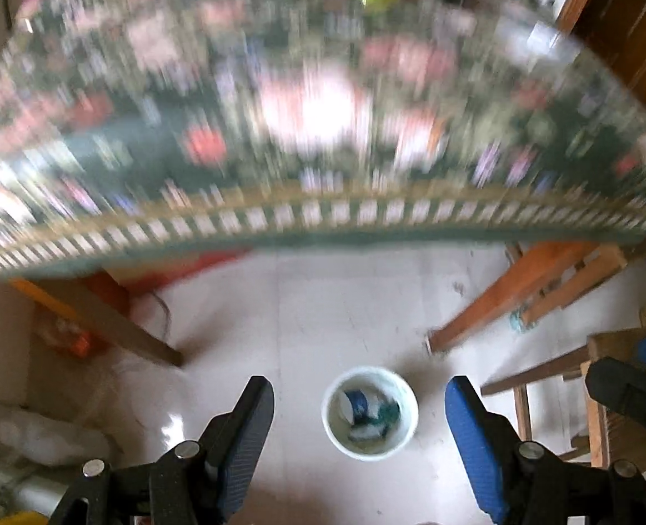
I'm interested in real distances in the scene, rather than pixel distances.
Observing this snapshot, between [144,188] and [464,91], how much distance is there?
0.18m

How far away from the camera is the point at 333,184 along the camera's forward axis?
7.29 inches

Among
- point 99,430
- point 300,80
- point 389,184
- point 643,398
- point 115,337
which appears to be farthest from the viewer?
point 99,430

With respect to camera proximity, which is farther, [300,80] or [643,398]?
[300,80]

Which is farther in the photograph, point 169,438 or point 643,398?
point 169,438

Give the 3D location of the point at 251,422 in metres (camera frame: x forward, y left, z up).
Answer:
(0.087, 0.021, -0.044)

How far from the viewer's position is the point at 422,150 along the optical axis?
16.2 centimetres

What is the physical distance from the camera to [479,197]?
0.646ft

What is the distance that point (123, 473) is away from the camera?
0.06m

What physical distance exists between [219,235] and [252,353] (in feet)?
2.08

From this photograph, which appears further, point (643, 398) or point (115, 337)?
point (115, 337)

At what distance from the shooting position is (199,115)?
14.3 centimetres

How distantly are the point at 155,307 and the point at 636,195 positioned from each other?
38.72 inches

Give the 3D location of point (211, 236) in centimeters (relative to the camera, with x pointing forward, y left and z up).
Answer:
(22.2, 7.5, 1.8)

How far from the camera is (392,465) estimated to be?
26.75 inches

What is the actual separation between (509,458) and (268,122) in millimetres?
155

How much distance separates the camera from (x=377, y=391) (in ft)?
2.31

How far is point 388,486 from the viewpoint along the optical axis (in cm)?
65.5

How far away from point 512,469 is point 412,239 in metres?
0.19

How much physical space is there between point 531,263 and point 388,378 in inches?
13.98

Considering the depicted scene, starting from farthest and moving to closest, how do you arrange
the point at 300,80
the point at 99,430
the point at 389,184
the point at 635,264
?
the point at 635,264, the point at 99,430, the point at 389,184, the point at 300,80

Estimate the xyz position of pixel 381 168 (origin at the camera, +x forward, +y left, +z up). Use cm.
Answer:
(17.4, -3.0, 5.0)

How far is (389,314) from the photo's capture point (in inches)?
33.77
